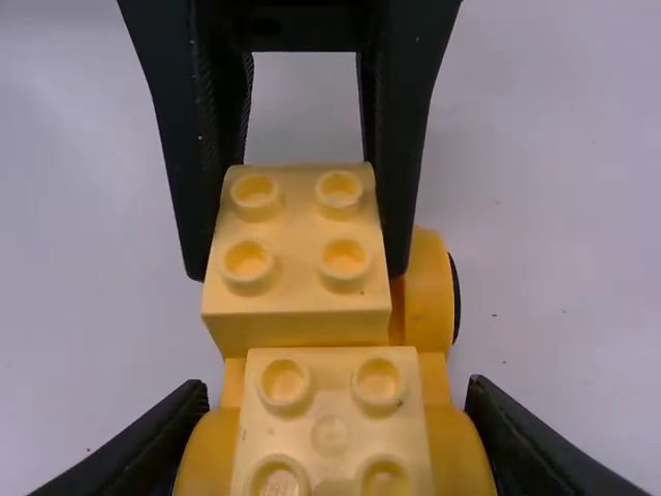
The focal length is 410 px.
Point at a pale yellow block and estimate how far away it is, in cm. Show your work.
Position in the image: (334, 415)
Opposite edges: (240, 421), (425, 421)
Span in pixels = 425 − 240 = 185 px
True span ≈ 3.2 cm
Depth = focal length × true span ÷ span in pixels = 410 × 3.2 ÷ 185 = 7.1 cm
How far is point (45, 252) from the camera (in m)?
0.142
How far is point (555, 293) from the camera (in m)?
0.126
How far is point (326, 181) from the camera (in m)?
0.084
